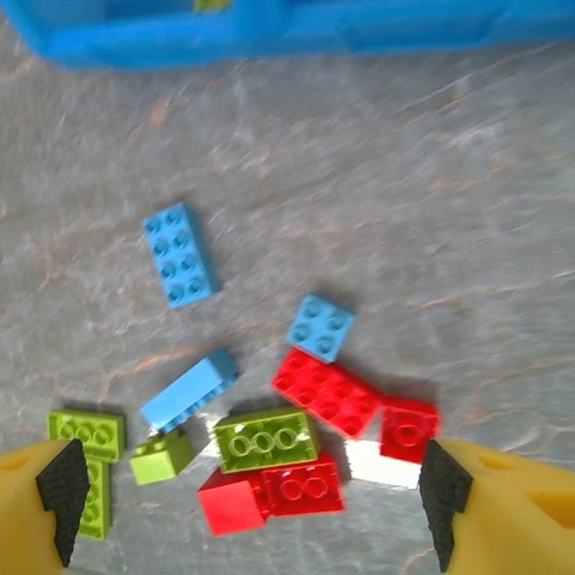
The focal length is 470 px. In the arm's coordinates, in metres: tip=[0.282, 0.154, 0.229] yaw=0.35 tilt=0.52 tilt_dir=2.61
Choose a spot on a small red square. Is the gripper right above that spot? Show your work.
Small red square: pixel (410, 429)
Where the gripper would land: (368, 319)
Error right in the picture ≈ 0.027 m
Error up in the picture ≈ -0.061 m
Picture right, in the arm's axes = (cos(yaw), sin(yaw)) = (cos(0.35), sin(0.35)) = (0.939, 0.343)
Picture up, in the arm's axes = (-sin(yaw), cos(yaw)) = (-0.343, 0.939)
Move = error right × picture right + error up × picture up = 0.027 × (0.939, 0.343) + (-0.061) × (-0.343, 0.939) = (0.046, -0.048) m
Target = tip + move = (0.282, 0.154) + (0.046, -0.048) = (0.328, 0.106) m
Distance to move = √(0.046² + (-0.048)²) = 0.066 m
Lined up (within 0.02 m)? 0.066 ≥ 0.02, so no
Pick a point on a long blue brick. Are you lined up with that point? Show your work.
Long blue brick: pixel (180, 254)
Where the gripper would land: (368, 319)
Error right in the picture ≈ -0.120 m
Error up in the picture ≈ 0.042 m
Picture right, in the arm's axes = (cos(yaw), sin(yaw)) = (cos(0.35), sin(0.35)) = (0.939, 0.343)
Picture up, in the arm's axes = (-sin(yaw), cos(yaw)) = (-0.343, 0.939)
Move = error right × picture right + error up × picture up = -0.120 × (0.939, 0.343) + 0.042 × (-0.343, 0.939) = (-0.127, -0.002) m
Target = tip + move = (0.282, 0.154) + (-0.127, -0.002) = (0.155, 0.152) m
Distance to move = √((-0.127)² + (-0.002)²) = 0.127 m
Lined up (within 0.02 m)? 0.127 ≥ 0.02, so no
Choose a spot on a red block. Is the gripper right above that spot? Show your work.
Red block: pixel (328, 391)
Where the gripper would land: (368, 319)
Error right in the picture ≈ -0.022 m
Error up in the picture ≈ -0.042 m
Picture right, in the arm's axes = (cos(yaw), sin(yaw)) = (cos(0.35), sin(0.35)) = (0.939, 0.343)
Picture up, in the arm's axes = (-sin(yaw), cos(yaw)) = (-0.343, 0.939)
Move = error right × picture right + error up × picture up = -0.022 × (0.939, 0.343) + (-0.042) × (-0.343, 0.939) = (-0.006, -0.047) m
Target = tip + move = (0.282, 0.154) + (-0.006, -0.047) = (0.276, 0.107) m
Distance to move = √((-0.006)² + (-0.047)²) = 0.047 m
Lined up (within 0.02 m)? 0.047 ≥ 0.02, so no
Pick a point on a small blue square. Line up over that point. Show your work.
Small blue square: pixel (320, 327)
Where the gripper would land: (368, 319)
Error right in the picture ≈ -0.027 m
Error up in the picture ≈ -0.003 m
Picture right, in the arm's axes = (cos(yaw), sin(yaw)) = (cos(0.35), sin(0.35)) = (0.939, 0.343)
Picture up, in the arm's axes = (-sin(yaw), cos(yaw)) = (-0.343, 0.939)
Move = error right × picture right + error up × picture up = -0.027 × (0.939, 0.343) + (-0.003) × (-0.343, 0.939) = (-0.024, -0.012) m
Target = tip + move = (0.282, 0.154) + (-0.024, -0.012) = (0.258, 0.142) m
Distance to move = √((-0.024)² + (-0.012)²) = 0.027 m
Lined up before the move (within 0.02 m)? 0.027 ≥ 0.02, so no
